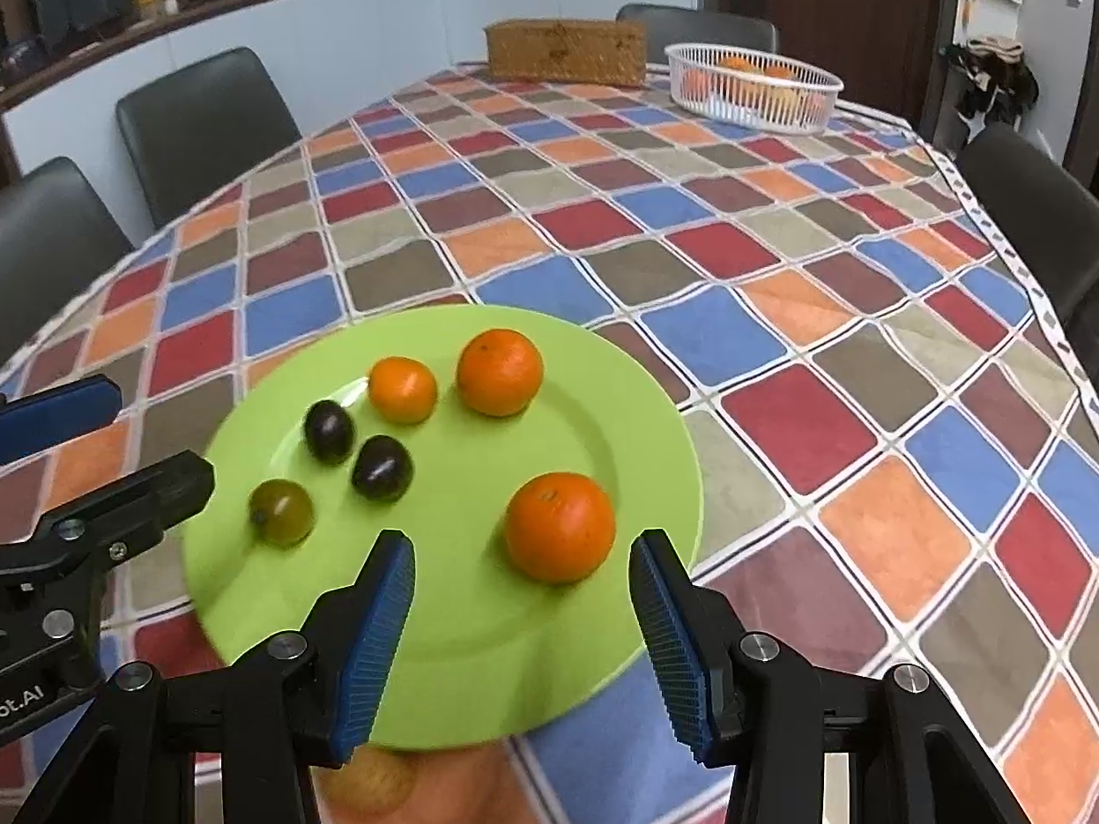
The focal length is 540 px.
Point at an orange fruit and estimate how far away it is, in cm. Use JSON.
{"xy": [560, 522], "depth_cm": 18.0}
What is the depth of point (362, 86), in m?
1.350
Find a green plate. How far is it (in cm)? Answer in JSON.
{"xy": [496, 653], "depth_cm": 17.0}
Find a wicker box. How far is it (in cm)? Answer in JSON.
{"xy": [525, 48], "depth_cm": 74.0}
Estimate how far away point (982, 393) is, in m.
0.257
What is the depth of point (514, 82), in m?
0.778
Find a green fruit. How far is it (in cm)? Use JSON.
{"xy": [281, 510], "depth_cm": 19.6}
